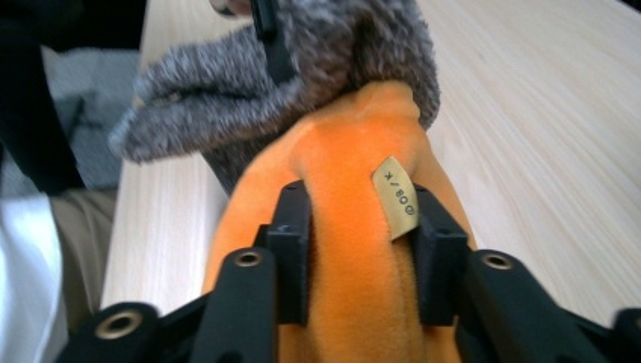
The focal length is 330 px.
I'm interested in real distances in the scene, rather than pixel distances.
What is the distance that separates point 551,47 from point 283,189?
1.341 feet

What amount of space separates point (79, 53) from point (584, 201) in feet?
6.163

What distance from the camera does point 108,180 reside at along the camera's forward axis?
1.052 metres

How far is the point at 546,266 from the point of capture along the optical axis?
0.203 meters

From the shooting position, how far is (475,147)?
26.4 cm

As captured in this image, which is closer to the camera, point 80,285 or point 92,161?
point 80,285

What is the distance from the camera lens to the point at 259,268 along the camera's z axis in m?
0.064

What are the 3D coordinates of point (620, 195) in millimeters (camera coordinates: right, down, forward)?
(219, 11, 239)

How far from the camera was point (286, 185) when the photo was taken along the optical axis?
0.316ft

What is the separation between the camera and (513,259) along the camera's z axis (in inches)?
2.66

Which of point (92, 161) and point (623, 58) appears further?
point (92, 161)

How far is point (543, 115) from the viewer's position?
0.291 metres

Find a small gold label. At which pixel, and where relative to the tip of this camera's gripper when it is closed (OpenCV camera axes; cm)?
[396,198], offset (1.1, -0.2, -2.7)

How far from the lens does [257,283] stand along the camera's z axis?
0.197ft

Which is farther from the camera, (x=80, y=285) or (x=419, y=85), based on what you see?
(x=80, y=285)

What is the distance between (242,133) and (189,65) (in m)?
0.034

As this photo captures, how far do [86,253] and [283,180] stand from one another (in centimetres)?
26.9

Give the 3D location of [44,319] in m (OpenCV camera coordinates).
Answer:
(-0.207, 0.104, 0.245)
